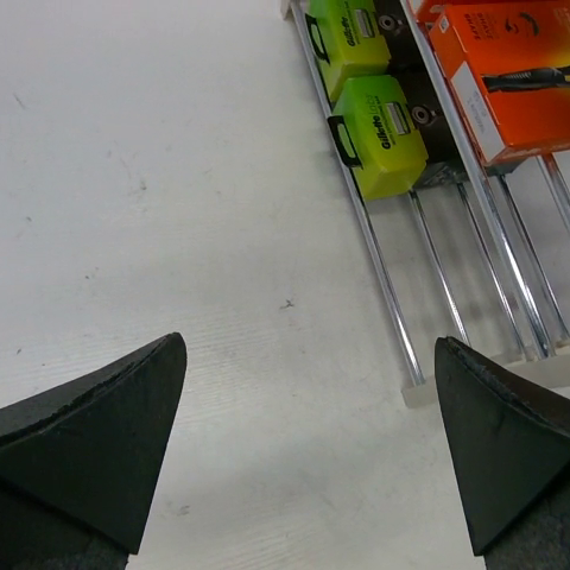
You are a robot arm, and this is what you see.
Question: Please say distance from gripper finger tip until the orange box at (568,73). Use millimetres.
Answer: My estimate: 262 mm.

Question: Is the gripper going to be short of the lowest bars at (385,285) even after moving 100 mm in the direction it points? Return a boolean.
Answer: True

Question: Should the end effector go left or right so it's aligned with the lowest bars at (385,285)?
Answer: It's right for the lowest bars at (385,285).

